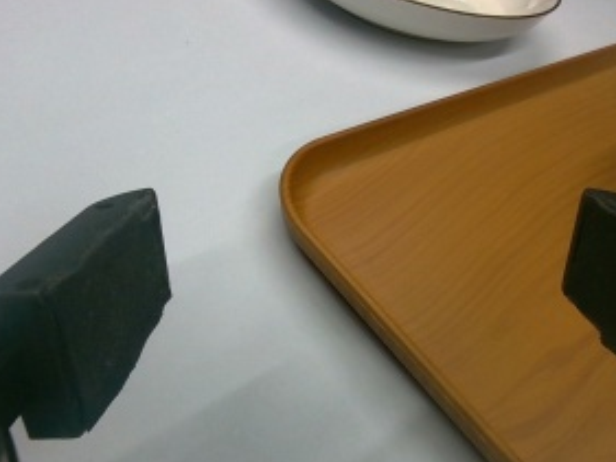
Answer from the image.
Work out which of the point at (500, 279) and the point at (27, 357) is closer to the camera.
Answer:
The point at (27, 357)
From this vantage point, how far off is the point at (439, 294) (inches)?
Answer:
5.9 inches
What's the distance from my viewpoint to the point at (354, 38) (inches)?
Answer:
11.0 inches
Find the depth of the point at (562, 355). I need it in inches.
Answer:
5.6 inches
